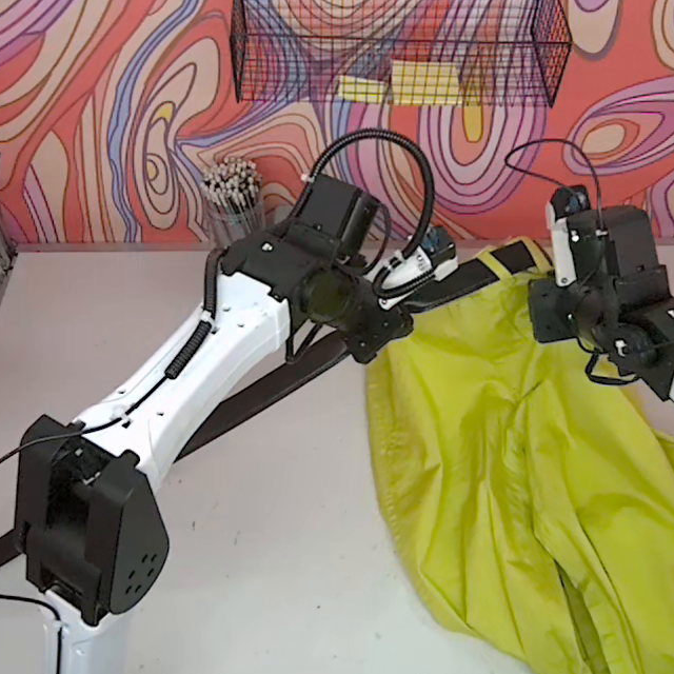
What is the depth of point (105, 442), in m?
0.507
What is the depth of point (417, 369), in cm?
97.3
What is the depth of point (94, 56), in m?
1.024
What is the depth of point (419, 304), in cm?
81.9
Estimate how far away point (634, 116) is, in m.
1.104
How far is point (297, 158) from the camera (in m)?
1.151
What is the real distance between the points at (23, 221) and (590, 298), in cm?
90.8
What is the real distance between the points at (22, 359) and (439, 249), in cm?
70.6
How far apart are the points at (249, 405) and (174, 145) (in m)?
0.481
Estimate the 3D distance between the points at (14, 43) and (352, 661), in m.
0.867
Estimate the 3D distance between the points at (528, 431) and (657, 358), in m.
0.313
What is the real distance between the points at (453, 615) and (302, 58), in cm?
72.0
